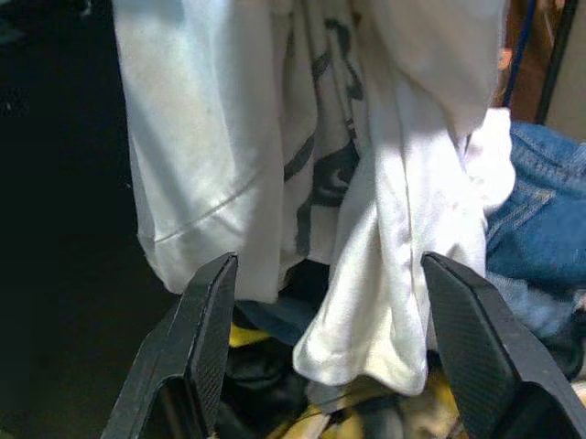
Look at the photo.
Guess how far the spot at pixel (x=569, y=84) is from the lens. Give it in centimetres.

That's 90 centimetres.

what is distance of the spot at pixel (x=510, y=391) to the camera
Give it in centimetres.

Close to 7 centimetres.

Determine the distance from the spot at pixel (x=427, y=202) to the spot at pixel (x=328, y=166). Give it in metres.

Around 0.06 metres.

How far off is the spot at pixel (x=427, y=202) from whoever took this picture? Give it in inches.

I'd estimate 6 inches.

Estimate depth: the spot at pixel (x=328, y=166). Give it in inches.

Looks like 7 inches.

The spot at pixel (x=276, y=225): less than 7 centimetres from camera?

No.

